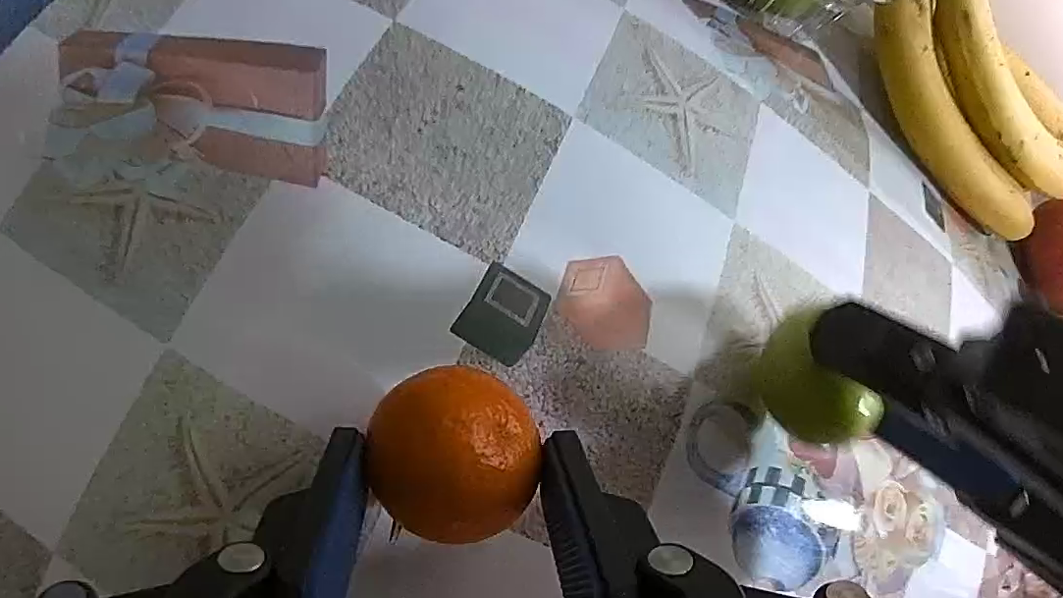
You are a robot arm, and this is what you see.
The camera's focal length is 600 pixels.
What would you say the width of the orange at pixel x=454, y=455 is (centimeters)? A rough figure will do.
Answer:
Approx. 3cm.
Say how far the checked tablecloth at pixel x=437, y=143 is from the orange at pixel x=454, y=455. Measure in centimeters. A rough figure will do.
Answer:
Approx. 10cm.
